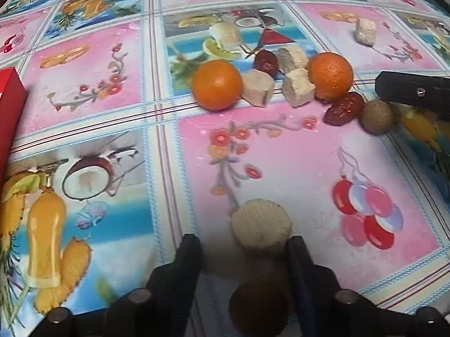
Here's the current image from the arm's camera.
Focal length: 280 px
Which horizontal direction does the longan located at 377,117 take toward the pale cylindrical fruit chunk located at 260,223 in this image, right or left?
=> left
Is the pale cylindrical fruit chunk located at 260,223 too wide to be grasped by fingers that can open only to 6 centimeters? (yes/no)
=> no
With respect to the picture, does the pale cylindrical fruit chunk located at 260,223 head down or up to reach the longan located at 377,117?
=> up
